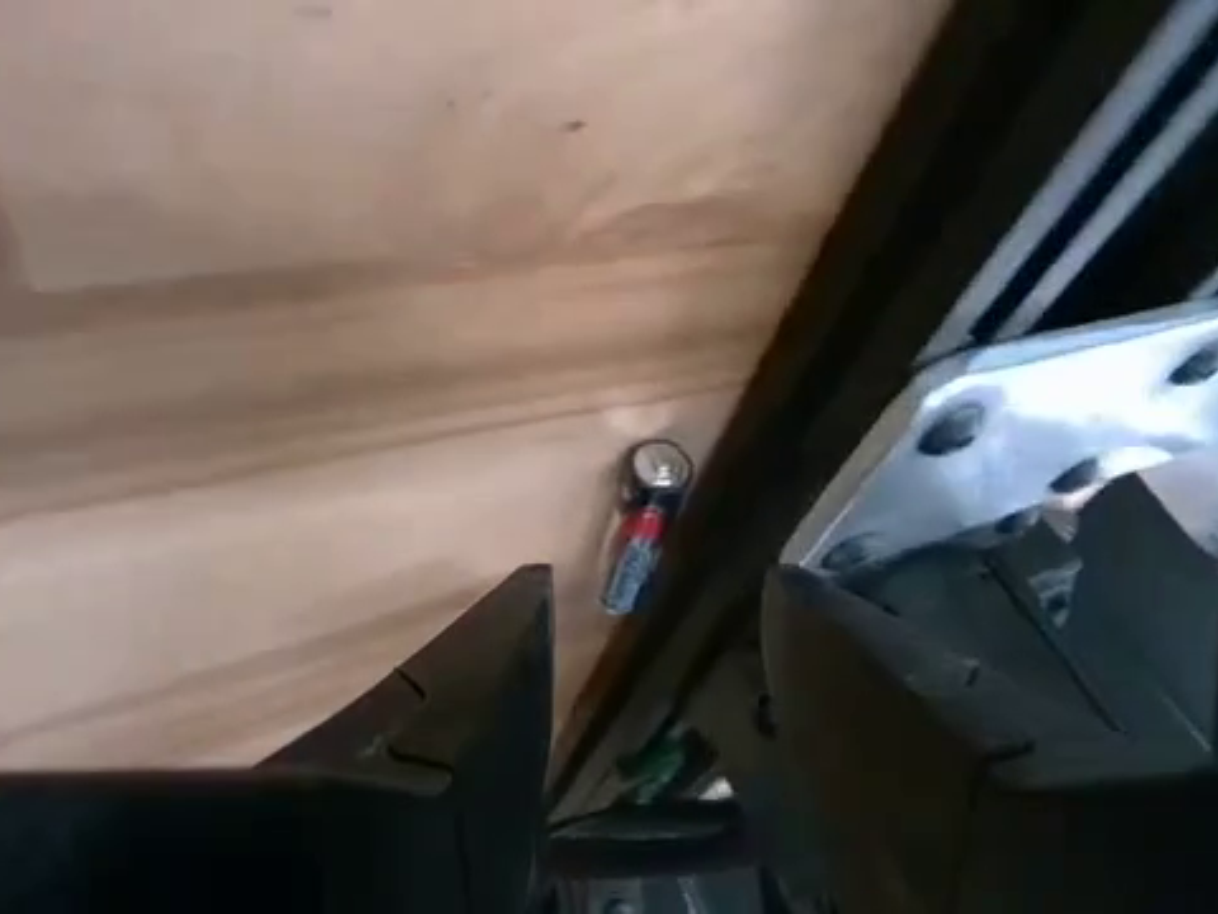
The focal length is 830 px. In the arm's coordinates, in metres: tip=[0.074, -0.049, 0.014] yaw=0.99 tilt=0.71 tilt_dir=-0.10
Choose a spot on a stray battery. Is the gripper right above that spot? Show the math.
Stray battery: at (658, 468)
Going straight down, the gripper lands at: (592, 439)
Offset right in the picture ≈ 0.009 m
Offset up in the picture ≈ -0.007 m
Picture right, in the arm's axes = (cos(yaw), sin(yaw)) = (cos(0.99), sin(0.99)) = (0.549, 0.836)
Picture up, in the arm's axes = (-sin(yaw), cos(yaw)) = (-0.836, 0.549)
Move = offset right · picture right + offset up · picture up = 0.009 · (0.549, 0.836) + (-0.007) · (-0.836, 0.549) = (0.011, 0.004) m
Goal = tip + move = (0.074, -0.049) + (0.011, 0.004) = (0.085, -0.045) m
Length of the move = √(0.011² + 0.004²) = 0.012 m
Lined up (within 0.02 m)? 0.012 < 0.02, so yes
